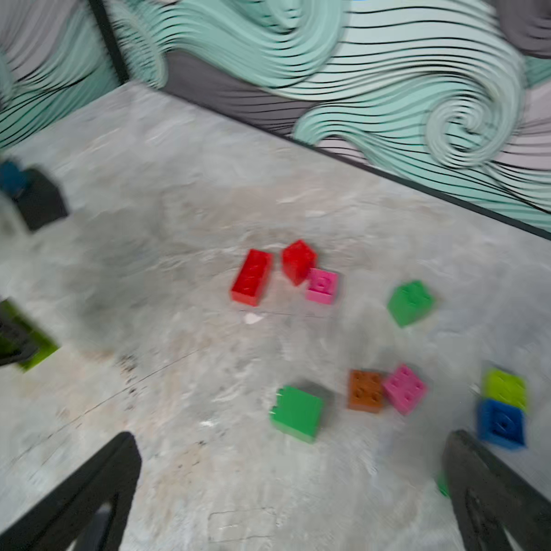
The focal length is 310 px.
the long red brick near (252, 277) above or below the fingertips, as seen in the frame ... Above
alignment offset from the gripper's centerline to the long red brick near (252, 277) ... Left by 1.6 in / down by 3.3 in
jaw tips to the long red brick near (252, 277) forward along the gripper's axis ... 10.6 in
